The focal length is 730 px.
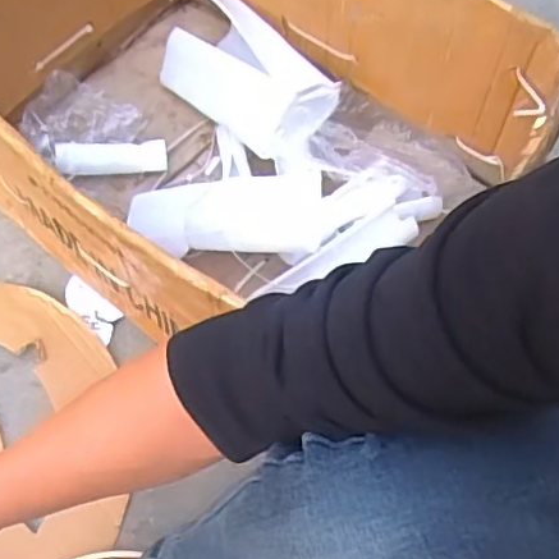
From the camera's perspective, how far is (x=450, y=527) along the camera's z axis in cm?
34.0

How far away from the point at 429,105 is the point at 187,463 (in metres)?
0.65

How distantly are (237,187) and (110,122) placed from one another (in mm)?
270

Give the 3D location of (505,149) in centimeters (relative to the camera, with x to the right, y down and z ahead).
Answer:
(27.0, -15.6, 89.1)

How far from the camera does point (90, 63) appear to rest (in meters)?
1.10

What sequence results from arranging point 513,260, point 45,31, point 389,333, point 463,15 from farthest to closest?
point 45,31
point 463,15
point 389,333
point 513,260

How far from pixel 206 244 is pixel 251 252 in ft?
0.18

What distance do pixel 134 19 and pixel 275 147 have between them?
34.6 cm

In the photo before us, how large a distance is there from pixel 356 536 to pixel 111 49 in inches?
37.71

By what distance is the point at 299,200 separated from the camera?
92.3cm

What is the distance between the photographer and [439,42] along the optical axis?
871 mm

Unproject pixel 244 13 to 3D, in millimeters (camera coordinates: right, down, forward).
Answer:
(-49, -369, 1015)

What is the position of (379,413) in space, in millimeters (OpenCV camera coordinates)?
(49, 66, 360)

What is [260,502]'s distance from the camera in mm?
378

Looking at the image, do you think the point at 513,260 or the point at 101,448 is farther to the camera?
the point at 101,448

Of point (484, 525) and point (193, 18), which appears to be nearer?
point (484, 525)

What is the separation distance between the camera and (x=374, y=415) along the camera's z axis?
1.192 ft

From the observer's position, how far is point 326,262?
0.89 meters

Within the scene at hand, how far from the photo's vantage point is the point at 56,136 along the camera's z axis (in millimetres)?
1032

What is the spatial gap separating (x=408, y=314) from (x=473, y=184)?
71.8 cm

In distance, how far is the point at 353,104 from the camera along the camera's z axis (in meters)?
0.98

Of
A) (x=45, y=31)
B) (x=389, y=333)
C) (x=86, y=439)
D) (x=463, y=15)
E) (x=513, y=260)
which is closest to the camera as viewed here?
(x=513, y=260)

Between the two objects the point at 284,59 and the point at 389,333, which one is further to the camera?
the point at 284,59
